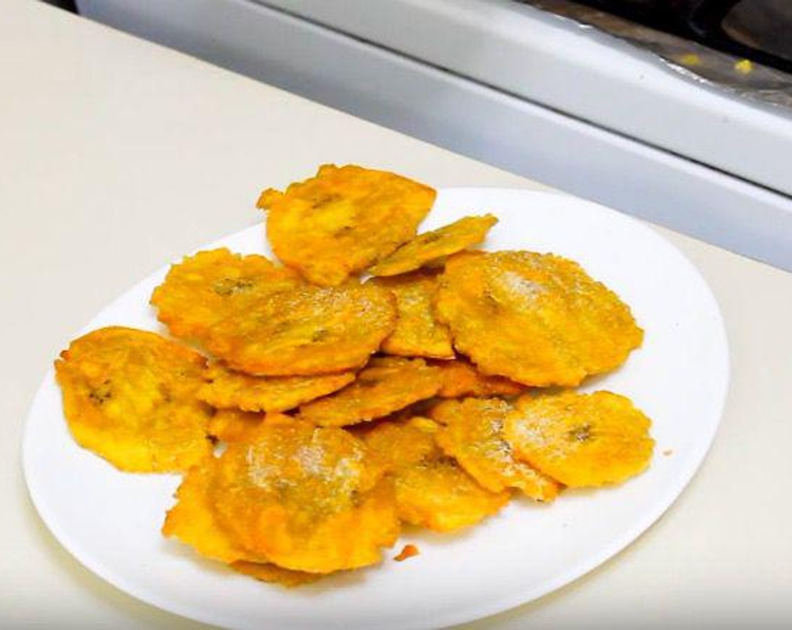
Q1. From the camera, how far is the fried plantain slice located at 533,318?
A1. 74.3 cm.

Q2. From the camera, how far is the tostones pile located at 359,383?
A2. 72.7 cm.

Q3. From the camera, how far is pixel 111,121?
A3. 93.4 cm.

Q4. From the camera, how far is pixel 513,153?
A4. 90.3 cm.

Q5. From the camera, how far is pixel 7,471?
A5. 75.1 cm.

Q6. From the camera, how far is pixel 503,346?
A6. 73.0 cm.

